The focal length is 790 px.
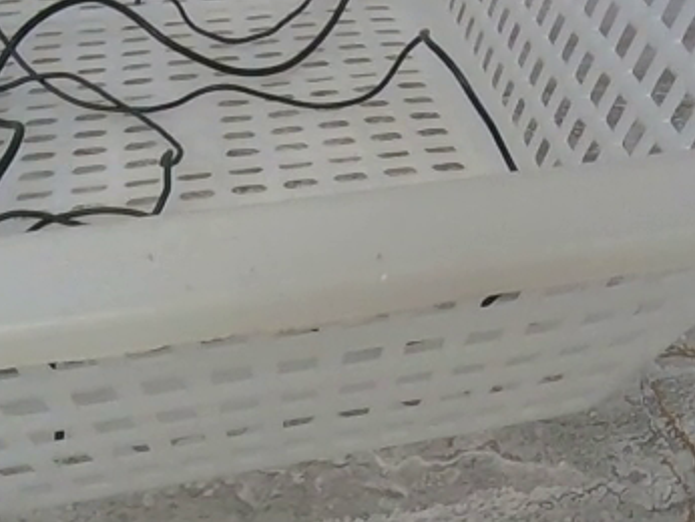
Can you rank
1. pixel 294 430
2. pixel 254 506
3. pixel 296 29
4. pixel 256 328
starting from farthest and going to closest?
pixel 296 29 → pixel 254 506 → pixel 294 430 → pixel 256 328

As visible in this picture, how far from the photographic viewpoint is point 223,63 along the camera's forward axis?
11.66 inches

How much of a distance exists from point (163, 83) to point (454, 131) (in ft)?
0.341

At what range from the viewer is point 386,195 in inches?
3.44

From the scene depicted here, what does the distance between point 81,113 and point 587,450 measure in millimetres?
196

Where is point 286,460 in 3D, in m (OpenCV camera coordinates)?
(-0.014, 0.045, 0.174)

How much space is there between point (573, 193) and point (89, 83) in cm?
23.0

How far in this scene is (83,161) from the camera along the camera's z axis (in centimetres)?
25.4

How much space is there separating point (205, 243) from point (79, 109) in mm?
211

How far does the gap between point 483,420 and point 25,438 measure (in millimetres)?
98

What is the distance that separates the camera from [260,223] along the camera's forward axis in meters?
0.084

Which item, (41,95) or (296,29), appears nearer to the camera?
(41,95)

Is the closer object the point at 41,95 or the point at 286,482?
the point at 286,482

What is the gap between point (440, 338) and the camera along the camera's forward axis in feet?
0.415

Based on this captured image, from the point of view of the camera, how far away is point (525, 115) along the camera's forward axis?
25.1 cm

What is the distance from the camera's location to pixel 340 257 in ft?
0.274

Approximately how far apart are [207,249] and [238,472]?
0.358 feet

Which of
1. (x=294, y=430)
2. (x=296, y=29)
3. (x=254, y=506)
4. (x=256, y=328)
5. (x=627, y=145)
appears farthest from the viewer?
(x=296, y=29)

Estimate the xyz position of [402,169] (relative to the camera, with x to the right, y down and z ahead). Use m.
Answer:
(0.018, -0.029, 0.253)

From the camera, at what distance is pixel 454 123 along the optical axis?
0.268 m

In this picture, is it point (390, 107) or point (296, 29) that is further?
point (296, 29)

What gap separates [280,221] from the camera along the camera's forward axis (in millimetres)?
85

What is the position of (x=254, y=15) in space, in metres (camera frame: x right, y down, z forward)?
(-0.036, -0.096, 0.322)
